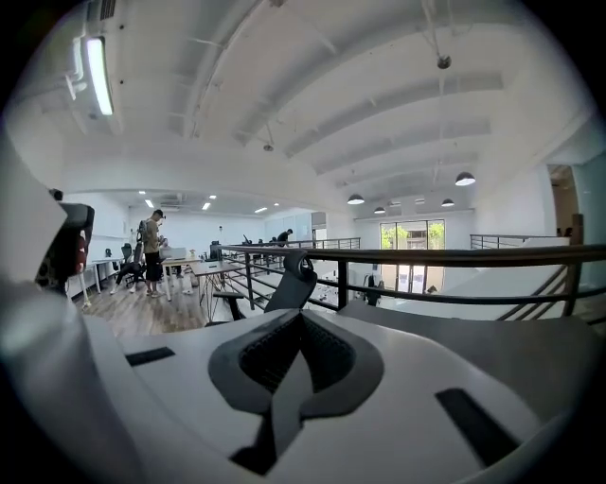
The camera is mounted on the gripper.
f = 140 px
The camera is separated from point (x=259, y=145) by 3.35 meters.
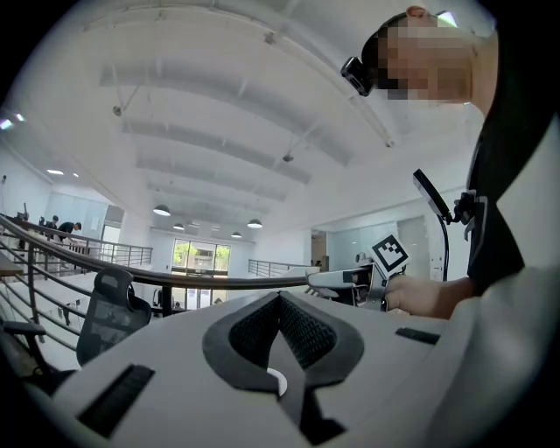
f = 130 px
The camera is separated from point (x=352, y=128) by 2.15 meters.
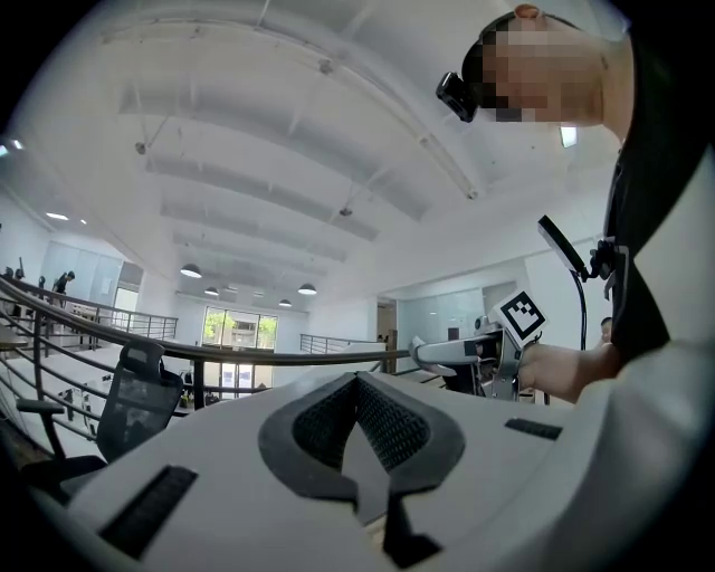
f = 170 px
The camera is separated from point (x=371, y=182) by 2.47 meters.
